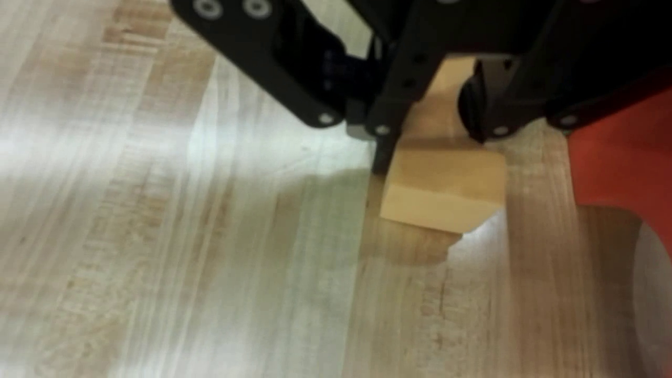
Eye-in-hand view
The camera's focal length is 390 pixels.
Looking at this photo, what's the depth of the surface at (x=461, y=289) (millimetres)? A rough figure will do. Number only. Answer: 150
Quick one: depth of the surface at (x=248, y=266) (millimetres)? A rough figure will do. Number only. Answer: 151
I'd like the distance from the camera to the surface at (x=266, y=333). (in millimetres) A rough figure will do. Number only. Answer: 143
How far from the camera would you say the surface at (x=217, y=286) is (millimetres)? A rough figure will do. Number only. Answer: 148
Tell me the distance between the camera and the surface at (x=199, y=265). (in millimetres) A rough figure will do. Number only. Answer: 151
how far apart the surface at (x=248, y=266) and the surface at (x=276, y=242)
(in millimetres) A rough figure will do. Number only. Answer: 14
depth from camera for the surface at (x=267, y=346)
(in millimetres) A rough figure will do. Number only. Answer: 141
